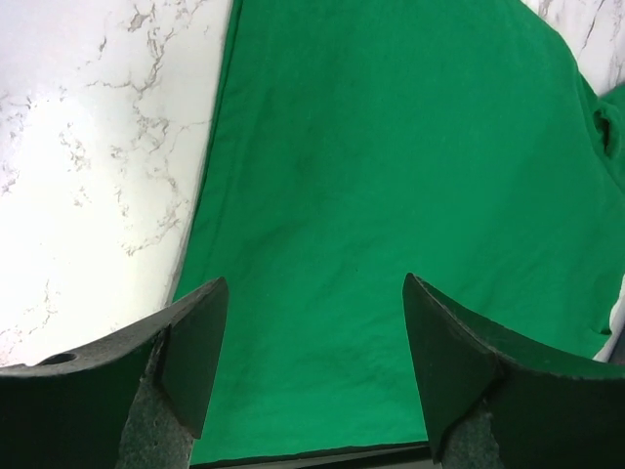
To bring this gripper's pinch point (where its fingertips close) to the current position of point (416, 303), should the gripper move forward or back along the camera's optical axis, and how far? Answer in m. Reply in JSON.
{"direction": "back", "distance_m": 0.022}

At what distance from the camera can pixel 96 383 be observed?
60 mm

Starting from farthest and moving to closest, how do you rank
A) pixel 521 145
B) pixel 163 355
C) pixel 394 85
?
pixel 521 145 → pixel 394 85 → pixel 163 355

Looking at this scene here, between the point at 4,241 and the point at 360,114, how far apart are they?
0.23 meters

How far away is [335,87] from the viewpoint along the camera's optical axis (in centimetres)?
25.6

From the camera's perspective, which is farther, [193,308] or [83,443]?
[193,308]

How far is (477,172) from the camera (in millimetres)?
323

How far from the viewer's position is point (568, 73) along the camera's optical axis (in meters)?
0.34

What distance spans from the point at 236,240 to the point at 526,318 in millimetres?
355

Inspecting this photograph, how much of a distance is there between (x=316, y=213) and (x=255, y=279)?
65mm

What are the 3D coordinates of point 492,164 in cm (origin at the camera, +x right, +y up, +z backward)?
(15.0, 6.1, -32.6)

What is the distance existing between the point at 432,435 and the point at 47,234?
214 mm

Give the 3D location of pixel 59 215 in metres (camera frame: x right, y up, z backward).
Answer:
(-0.142, 0.011, -0.208)

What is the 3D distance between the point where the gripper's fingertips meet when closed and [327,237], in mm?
140

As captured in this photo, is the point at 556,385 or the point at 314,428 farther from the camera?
the point at 314,428

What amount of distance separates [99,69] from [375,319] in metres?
0.27

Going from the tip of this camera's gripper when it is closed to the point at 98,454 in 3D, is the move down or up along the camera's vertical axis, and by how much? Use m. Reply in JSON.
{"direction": "down", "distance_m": 0.019}

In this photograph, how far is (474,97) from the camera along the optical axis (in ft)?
0.99

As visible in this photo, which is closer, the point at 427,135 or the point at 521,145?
the point at 427,135

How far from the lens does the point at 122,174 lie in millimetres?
216

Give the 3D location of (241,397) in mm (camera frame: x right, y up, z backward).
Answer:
(-59, -125, -296)

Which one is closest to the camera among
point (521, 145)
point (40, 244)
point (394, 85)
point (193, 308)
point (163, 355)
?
point (163, 355)

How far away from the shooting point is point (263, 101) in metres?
0.24

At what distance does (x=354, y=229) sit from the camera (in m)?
0.30

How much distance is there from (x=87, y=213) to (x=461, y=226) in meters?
0.29

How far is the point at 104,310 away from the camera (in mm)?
233

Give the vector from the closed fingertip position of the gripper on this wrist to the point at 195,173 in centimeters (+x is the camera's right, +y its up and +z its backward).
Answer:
(-7.3, 5.7, -8.6)
